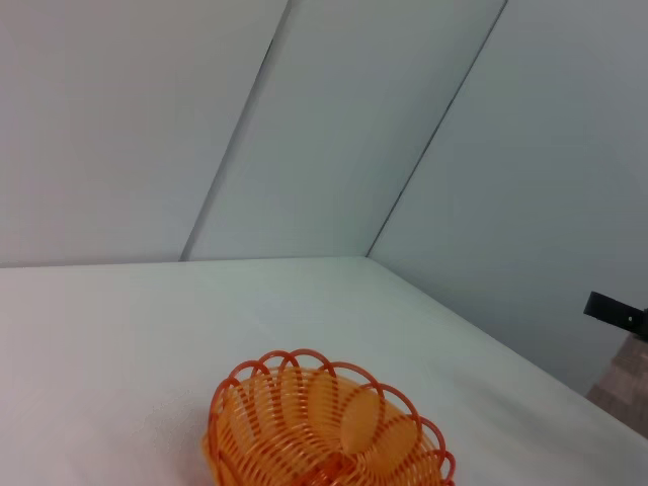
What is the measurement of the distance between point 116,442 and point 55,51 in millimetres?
236

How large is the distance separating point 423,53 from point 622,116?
0.865 ft

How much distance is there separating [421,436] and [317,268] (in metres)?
0.39

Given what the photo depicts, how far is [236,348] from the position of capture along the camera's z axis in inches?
18.77

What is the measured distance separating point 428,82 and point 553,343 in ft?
1.28

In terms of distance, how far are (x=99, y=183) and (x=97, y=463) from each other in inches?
8.85

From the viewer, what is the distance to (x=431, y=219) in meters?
0.89

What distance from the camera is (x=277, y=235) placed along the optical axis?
2.289ft

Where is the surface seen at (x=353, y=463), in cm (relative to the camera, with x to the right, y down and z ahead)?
(2.2, 13.1, 37.4)

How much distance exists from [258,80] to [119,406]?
0.991ft

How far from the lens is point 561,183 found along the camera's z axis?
80.8cm

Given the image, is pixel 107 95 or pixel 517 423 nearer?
pixel 107 95

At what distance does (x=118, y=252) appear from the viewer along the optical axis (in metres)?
0.52

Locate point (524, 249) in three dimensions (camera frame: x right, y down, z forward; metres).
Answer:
(0.280, 0.005, 0.838)

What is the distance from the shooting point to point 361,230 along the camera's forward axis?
2.838ft

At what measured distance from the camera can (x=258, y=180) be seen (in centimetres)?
61.1

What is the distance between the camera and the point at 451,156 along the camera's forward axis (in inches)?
34.13

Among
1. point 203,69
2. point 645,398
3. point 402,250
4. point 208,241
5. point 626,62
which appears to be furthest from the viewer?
point 645,398

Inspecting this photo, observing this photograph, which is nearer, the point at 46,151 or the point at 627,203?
the point at 46,151

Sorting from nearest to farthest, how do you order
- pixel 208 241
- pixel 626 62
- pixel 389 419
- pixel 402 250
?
pixel 389 419
pixel 208 241
pixel 626 62
pixel 402 250

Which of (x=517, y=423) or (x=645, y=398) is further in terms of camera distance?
(x=645, y=398)

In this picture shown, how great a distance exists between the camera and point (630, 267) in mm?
791

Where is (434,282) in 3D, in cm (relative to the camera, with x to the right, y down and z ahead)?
(17.0, 5.3, 89.4)
